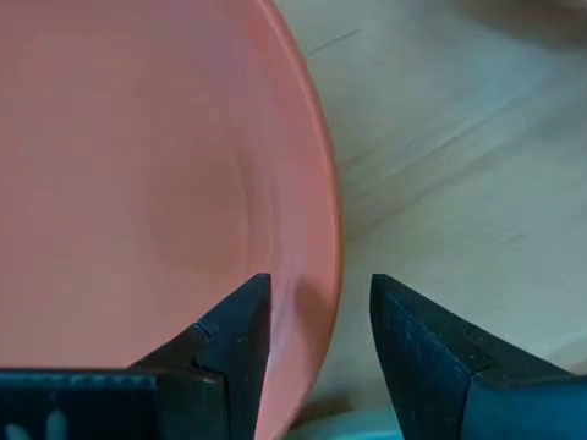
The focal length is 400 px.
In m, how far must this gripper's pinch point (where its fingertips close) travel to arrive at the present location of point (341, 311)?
0.02

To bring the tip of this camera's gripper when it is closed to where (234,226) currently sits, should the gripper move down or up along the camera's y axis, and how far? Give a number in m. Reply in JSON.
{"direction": "up", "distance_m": 0.018}

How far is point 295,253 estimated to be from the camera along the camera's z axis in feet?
0.38

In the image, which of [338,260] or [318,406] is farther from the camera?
[318,406]

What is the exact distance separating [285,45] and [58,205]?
0.09 metres

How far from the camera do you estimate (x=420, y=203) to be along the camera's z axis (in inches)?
4.63

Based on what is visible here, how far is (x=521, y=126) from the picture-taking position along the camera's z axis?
0.363ft

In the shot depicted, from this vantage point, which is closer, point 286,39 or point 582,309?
point 286,39

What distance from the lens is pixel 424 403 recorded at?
0.07 meters

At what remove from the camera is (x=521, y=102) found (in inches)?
4.28

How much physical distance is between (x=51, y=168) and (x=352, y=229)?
9.4 centimetres

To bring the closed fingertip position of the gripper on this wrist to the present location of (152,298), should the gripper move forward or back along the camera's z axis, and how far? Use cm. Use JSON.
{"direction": "forward", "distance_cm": 2.0}

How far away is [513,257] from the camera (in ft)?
0.40

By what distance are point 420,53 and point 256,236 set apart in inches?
2.73

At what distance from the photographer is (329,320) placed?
10.9 centimetres

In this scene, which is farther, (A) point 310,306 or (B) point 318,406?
(B) point 318,406

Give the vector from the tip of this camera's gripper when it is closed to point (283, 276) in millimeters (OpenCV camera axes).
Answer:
(-12, -3, 9)

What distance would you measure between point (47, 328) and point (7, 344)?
17 mm

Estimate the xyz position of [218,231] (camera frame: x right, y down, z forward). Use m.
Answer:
(-0.023, 0.004, 0.123)

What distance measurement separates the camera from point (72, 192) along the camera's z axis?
0.12 metres

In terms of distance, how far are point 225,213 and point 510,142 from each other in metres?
0.09

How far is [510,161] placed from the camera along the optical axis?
11.3 centimetres

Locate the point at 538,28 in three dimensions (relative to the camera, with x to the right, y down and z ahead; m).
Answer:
(0.064, -0.050, 0.104)

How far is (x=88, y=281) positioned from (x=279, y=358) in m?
0.07

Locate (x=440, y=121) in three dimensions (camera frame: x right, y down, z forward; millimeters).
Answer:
(41, -28, 111)
